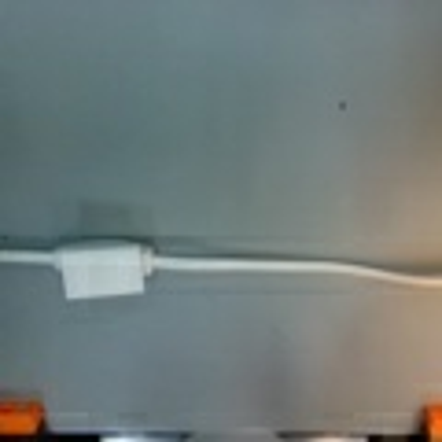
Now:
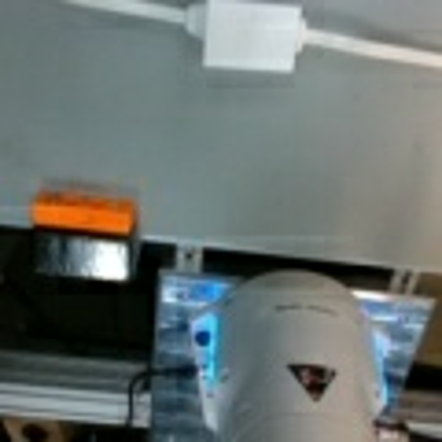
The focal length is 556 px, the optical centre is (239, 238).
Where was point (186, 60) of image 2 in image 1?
[63, 286]
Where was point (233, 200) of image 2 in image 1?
[127, 388]
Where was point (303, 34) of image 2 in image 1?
[149, 261]
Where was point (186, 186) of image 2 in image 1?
[83, 381]
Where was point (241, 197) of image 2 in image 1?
[133, 384]
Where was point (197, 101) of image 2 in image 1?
[78, 314]
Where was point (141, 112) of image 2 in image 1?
[33, 329]
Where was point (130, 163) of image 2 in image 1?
[32, 370]
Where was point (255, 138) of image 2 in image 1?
[134, 336]
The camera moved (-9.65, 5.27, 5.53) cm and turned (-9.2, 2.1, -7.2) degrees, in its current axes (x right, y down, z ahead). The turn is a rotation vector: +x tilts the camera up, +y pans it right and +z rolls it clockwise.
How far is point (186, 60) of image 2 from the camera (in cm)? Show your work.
In image 1: (63, 286)
Lens distortion: small
Without the rotation = (63, 286) rotated by (9.2, -2.1, 7.2) degrees = (41, 173)
Parallax in x = 41 - 186 = -145 px
Pixels from centre = 41 - 239 = -198 px
Depth = (focal length * move right - pixels from centre * move ahead) / parallax = (556 * (-9.65) - (-198) * 5.53) / (-145) = (-5365.4 - (-1094.94)) / (-145) = -4270.46 / (-145) = 29.5 cm
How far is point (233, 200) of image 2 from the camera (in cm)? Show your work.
In image 1: (127, 388)
Lens distortion: small
Without the rotation = (127, 388) rotated by (9.2, -2.1, 7.2) degrees = (97, 281)
Parallax in x = 97 - 233 = -136 px
Pixels from centre = 97 - 239 = -142 px
Depth = (focal length * move right - pixels from centre * move ahead) / parallax = (556 * (-9.65) - (-142) * 5.53) / (-136) = (-5365.4 - (-785.26)) / (-136) = -4580.14 / (-136) = 33.7 cm
